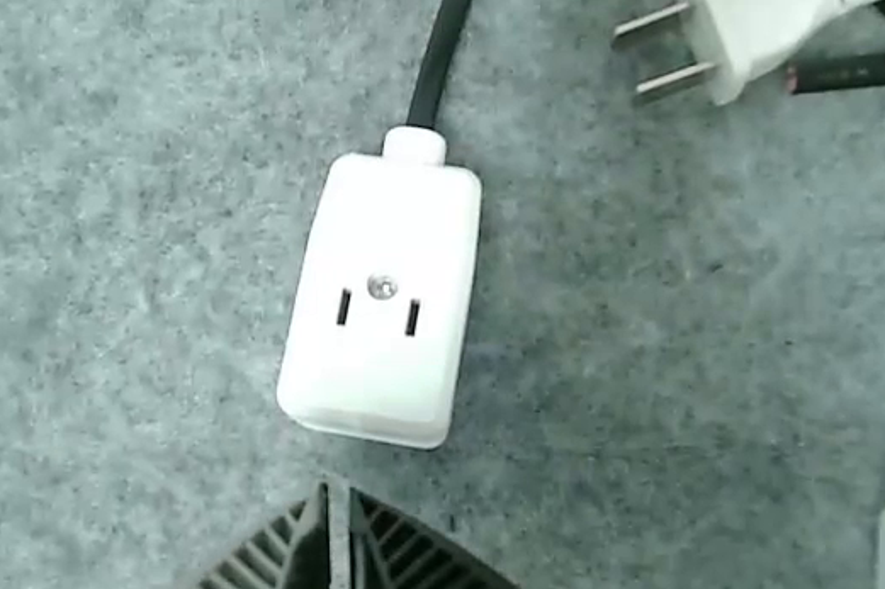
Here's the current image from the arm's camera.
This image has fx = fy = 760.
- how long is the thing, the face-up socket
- ~5.8 cm
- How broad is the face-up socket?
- ~3.0 cm
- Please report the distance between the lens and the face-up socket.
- ~13.1 cm
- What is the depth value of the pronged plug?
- ~13.7 cm
